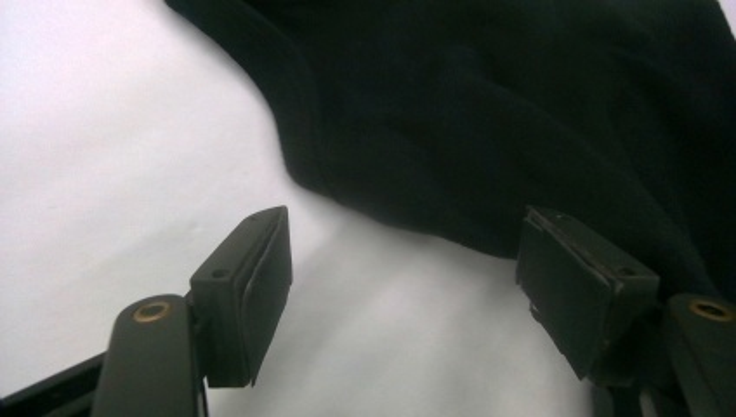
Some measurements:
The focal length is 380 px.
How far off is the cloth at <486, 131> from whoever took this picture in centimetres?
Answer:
Approximately 15.1 centimeters
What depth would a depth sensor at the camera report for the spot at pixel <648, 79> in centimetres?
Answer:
Approximately 18.4 centimeters
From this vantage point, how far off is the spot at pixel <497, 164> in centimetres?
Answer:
Approximately 14.6 centimeters
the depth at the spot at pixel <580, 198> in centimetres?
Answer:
Approximately 14.1 centimeters
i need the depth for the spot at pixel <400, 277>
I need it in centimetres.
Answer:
Approximately 14.4 centimeters
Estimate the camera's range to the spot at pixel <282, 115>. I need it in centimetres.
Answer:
Approximately 15.4 centimeters
